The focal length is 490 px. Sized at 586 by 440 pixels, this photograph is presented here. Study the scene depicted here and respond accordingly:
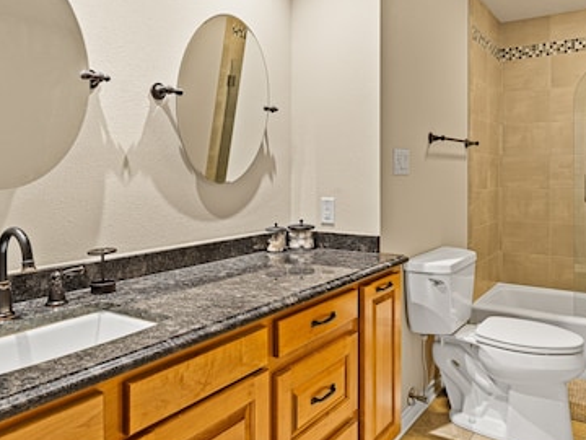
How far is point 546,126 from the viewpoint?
134 inches

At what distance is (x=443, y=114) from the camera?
8.72ft

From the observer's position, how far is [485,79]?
10.8 ft

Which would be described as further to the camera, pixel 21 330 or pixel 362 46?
pixel 362 46

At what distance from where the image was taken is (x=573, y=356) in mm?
2027

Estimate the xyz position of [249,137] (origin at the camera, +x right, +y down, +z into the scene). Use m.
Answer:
(-0.18, -0.36, 2.15)

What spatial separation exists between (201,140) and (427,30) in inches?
53.5

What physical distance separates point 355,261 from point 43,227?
1.06m

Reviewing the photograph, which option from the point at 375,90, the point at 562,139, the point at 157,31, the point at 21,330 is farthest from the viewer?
the point at 562,139

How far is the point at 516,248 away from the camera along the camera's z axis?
142 inches

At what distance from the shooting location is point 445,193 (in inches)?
107

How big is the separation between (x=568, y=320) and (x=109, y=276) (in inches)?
98.4

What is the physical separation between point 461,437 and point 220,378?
152 centimetres

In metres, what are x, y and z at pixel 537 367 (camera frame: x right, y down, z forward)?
(1.05, 0.62, 2.03)

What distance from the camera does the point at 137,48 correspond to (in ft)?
5.55

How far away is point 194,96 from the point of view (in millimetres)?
1897

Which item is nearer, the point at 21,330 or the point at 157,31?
the point at 21,330

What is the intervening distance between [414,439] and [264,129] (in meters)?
1.55

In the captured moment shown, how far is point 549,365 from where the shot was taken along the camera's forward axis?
2.02 metres

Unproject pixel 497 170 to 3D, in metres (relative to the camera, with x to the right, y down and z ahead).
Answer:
(1.57, -0.38, 3.60)

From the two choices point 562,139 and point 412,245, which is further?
point 562,139

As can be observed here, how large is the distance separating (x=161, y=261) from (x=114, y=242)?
0.61 feet

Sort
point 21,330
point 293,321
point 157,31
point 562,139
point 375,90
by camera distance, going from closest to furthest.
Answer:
point 21,330, point 293,321, point 157,31, point 375,90, point 562,139
